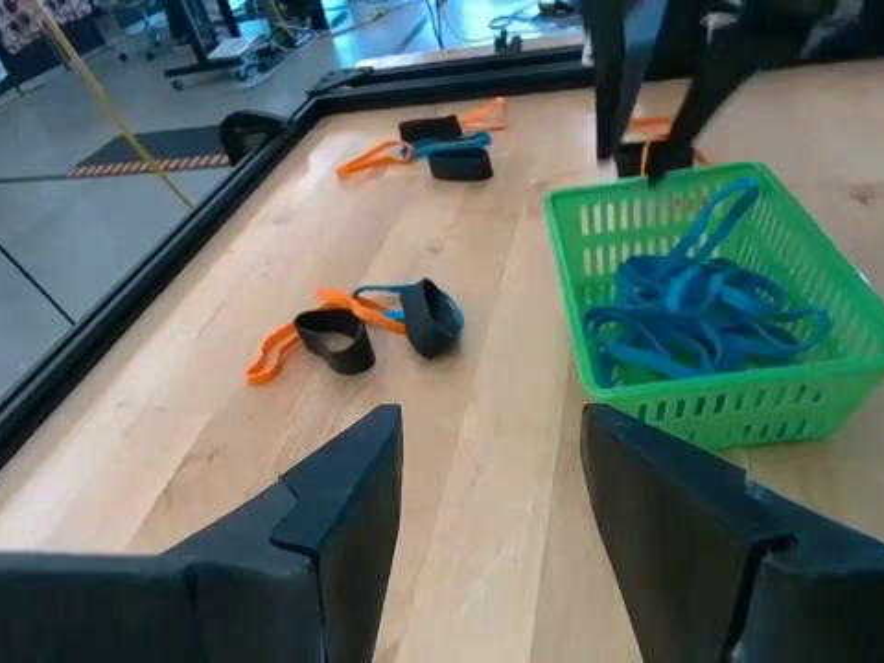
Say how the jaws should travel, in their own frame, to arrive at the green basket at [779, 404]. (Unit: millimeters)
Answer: You'd move 115 millimeters right, 42 millimeters down and 101 millimeters forward.
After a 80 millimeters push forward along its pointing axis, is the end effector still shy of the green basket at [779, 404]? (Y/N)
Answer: Y.
